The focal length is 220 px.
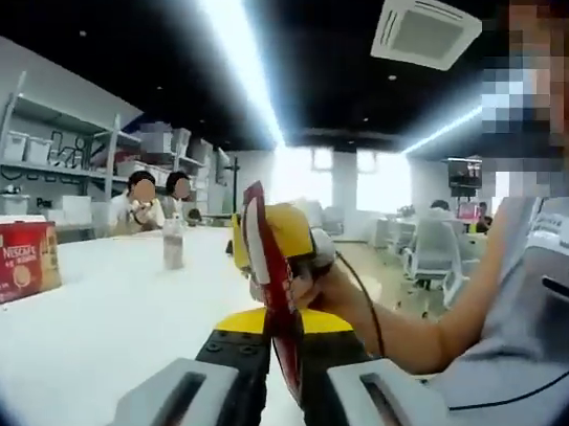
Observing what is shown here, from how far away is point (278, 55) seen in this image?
2.138 m

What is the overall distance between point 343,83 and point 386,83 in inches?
24.09

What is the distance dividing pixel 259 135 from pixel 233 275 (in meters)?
4.605

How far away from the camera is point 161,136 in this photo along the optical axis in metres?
2.986

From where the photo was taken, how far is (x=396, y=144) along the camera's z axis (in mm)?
4544

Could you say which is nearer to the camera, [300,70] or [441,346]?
[441,346]

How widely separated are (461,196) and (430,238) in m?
1.427

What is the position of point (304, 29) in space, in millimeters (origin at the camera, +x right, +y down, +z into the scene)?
(186, -1842, 1651)

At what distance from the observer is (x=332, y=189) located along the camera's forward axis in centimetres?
496.9

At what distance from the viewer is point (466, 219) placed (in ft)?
6.574

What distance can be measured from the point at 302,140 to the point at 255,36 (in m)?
3.304

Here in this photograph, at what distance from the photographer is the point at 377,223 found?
15.487 feet

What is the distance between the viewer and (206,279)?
607 mm

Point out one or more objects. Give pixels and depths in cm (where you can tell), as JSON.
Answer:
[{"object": "small bottle", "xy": [172, 243], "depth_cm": 66.1}, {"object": "red coffee pouch", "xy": [275, 299], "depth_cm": 10.0}, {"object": "red coffee box", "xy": [21, 259]}, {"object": "white desk", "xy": [100, 321]}]

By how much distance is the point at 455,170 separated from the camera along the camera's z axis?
204.3cm

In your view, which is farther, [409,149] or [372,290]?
[409,149]

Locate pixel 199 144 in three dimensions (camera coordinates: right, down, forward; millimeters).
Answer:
(-1851, -1465, 4395)

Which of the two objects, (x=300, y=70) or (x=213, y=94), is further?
(x=213, y=94)
